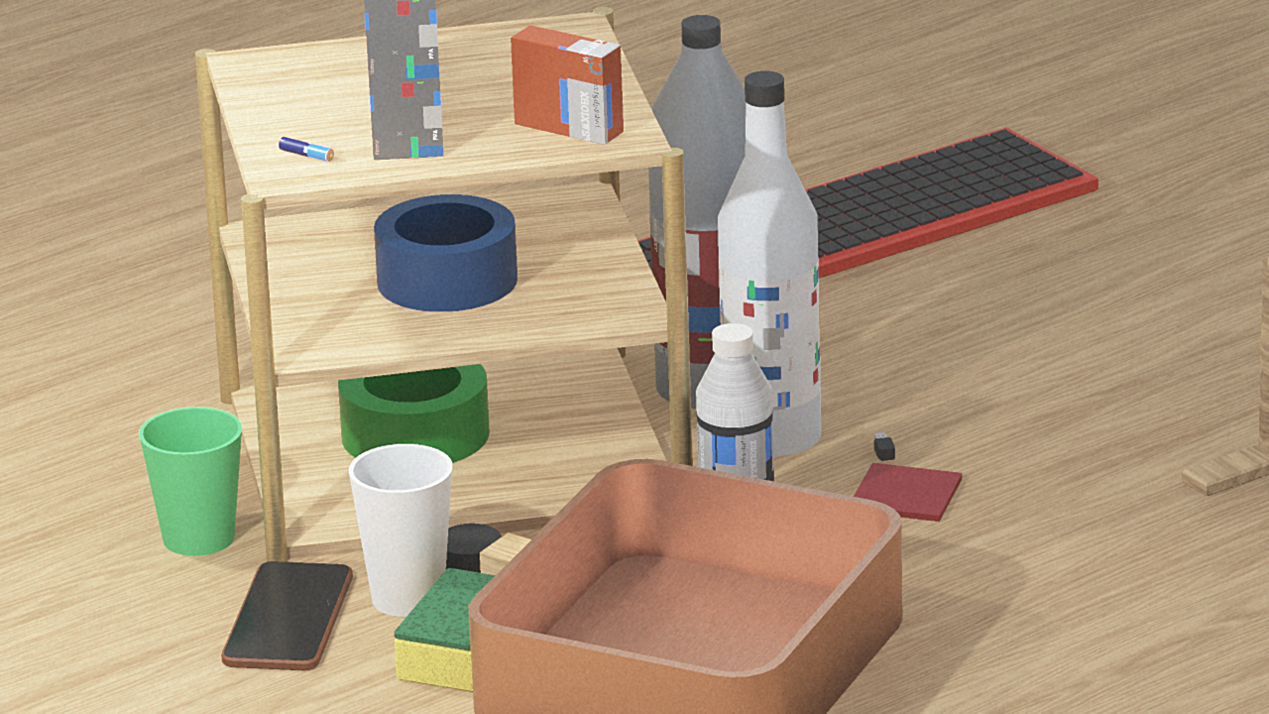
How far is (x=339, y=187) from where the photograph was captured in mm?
4002

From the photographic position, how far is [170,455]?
13.408 feet

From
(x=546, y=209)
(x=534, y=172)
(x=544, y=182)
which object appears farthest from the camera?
(x=544, y=182)

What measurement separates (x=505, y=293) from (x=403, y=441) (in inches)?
5.84

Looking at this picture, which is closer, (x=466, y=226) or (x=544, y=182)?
(x=466, y=226)

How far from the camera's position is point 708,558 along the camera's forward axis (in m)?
4.087

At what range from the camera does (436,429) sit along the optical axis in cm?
421.5

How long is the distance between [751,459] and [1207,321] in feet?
1.675

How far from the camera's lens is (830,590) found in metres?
4.050

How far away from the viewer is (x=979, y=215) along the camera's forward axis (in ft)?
15.084

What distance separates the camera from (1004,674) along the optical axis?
12.918 feet

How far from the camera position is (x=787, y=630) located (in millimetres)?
3999

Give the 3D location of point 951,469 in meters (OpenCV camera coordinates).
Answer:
(0.243, 0.086, 4.220)

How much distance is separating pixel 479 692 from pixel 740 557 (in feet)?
0.903

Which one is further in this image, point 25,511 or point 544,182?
point 544,182

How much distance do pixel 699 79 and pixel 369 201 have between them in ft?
1.805

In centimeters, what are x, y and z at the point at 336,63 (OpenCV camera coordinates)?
(-22.7, -22.4, 420.5)
